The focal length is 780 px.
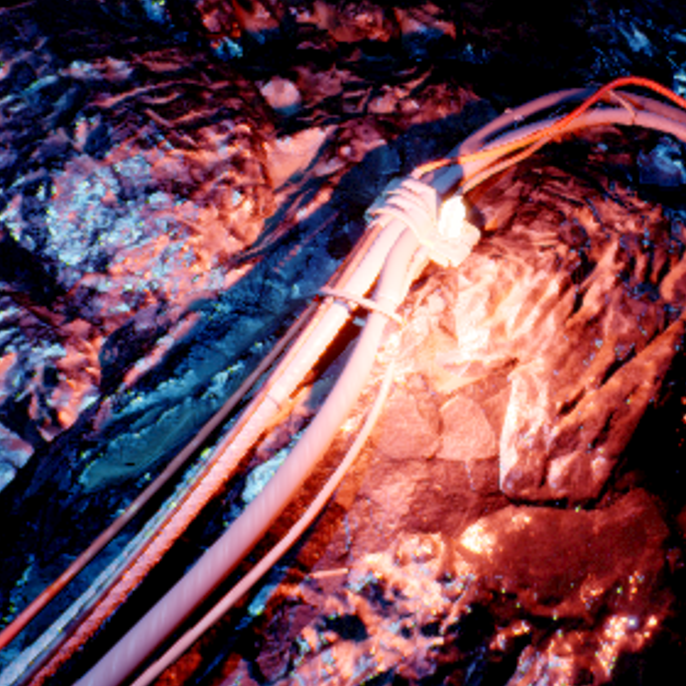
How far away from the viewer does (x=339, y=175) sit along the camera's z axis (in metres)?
3.01

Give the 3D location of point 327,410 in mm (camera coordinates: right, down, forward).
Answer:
(-27, 171, 2341)

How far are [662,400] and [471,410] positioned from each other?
2.13 feet

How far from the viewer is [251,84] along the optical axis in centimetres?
315

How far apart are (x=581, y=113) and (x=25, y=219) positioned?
83.7 inches

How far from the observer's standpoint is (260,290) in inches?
111

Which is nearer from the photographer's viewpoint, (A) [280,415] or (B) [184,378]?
(A) [280,415]

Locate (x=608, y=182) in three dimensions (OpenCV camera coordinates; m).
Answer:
(1.06, -0.64, 2.95)

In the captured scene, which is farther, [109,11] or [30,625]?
[109,11]

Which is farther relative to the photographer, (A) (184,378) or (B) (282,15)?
(B) (282,15)

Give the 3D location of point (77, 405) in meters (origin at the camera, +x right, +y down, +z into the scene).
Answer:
(-0.74, 0.15, 2.58)

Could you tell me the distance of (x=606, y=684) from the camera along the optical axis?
6.80ft

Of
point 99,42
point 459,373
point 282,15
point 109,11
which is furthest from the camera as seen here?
point 282,15

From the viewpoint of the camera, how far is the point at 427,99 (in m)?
3.16

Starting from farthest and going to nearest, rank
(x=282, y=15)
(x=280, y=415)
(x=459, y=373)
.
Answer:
(x=282, y=15)
(x=459, y=373)
(x=280, y=415)

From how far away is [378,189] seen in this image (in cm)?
309

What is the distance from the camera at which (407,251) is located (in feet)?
8.83

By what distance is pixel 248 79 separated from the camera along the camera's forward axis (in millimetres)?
3155

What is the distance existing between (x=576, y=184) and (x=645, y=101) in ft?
2.44

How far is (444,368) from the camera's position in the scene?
261 centimetres

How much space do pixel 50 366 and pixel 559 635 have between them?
1.65 meters

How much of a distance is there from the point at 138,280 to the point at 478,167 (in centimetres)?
128

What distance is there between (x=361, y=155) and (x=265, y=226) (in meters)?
0.46
